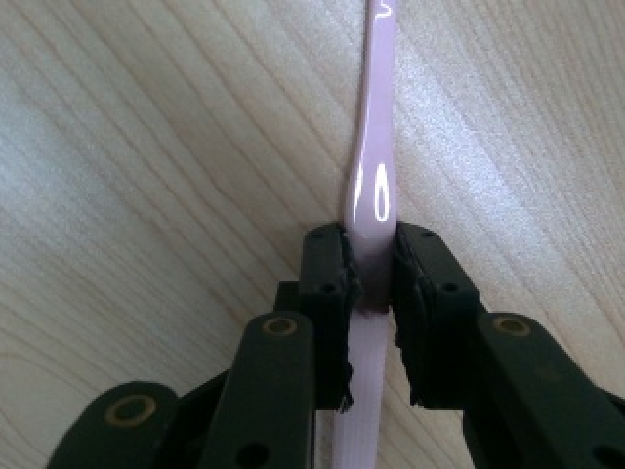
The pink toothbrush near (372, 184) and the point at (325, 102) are twenty-two millimetres apart.
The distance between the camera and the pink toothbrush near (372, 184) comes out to one hundred one millimetres.
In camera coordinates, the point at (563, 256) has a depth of one hundred ten millimetres.
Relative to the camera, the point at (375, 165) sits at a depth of one hundred two millimetres.
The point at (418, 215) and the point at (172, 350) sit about seventy-four millimetres from each other.
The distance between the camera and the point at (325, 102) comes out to ninety-nine millimetres.
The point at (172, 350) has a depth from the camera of one hundred fifteen millimetres.
